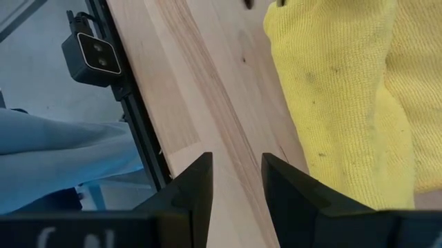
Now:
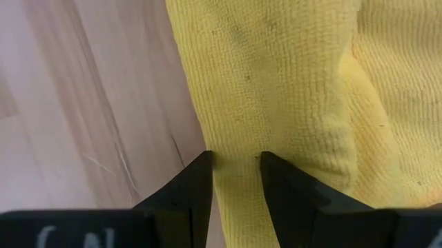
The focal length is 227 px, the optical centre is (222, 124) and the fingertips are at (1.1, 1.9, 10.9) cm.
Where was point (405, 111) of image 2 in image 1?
[432, 117]
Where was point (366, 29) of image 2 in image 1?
[395, 68]
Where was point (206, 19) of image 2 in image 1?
[291, 71]
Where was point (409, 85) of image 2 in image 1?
[432, 100]
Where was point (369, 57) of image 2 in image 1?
[400, 84]
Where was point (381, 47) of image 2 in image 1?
[408, 77]
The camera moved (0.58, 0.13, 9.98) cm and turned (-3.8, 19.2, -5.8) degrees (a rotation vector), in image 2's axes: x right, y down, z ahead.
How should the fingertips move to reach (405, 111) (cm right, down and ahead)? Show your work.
Match in image 1: (432, 117)
Lens distortion: small
With the camera's turn undone = (432, 117) rotated by (3.8, -19.2, 5.8) degrees = (322, 118)
Disparity in x = 322 - 405 = -83 px
Pixels from centre = 322 - 222 = 100 px
Depth = (focal length * move right - pixels from centre * move ahead) / disparity = (227 * 0.58 - 100 * 9.98) / (-83) = (131.66 - 998) / (-83) = -866.34 / (-83) = 10.4 cm
Right of the camera ≈ 8.6 cm
Down from the camera ≈ -0.6 cm
From the fingertips = (right, down, depth) - fingertips = (8.6, -0.6, 10.4) - (1.1, 1.9, 10.9) = (7.5, -2.5, -0.5) cm
Between the fingers? no
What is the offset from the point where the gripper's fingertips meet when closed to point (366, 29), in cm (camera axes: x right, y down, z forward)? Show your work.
Match in image 1: (395, 68)
Lens distortion: small
With the camera's turn undone = (395, 68) rotated by (3.8, -19.2, 5.8) degrees = (302, 74)
Disparity in x = 302 - 366 = -64 px
Pixels from centre = 302 - 222 = 80 px
Depth = (focal length * move right - pixels from centre * move ahead) / disparity = (227 * 0.58 - 80 * 9.98) / (-64) = (131.66 - 798.4) / (-64) = -666.74 / (-64) = 10.4 cm
Right of the camera = (x - centre x) * depth / focal length = (366 - 222) * 10.4 / 227 = 6.6 cm
Down from the camera = (y - centre y) * depth / focal length = (29 - 124) * 10.4 / 227 = -4.4 cm
From the fingertips = (right, down, depth) - fingertips = (6.6, -4.4, 10.4) - (1.1, 1.9, 10.9) = (5.5, -6.3, -0.5) cm
Between the fingers? no
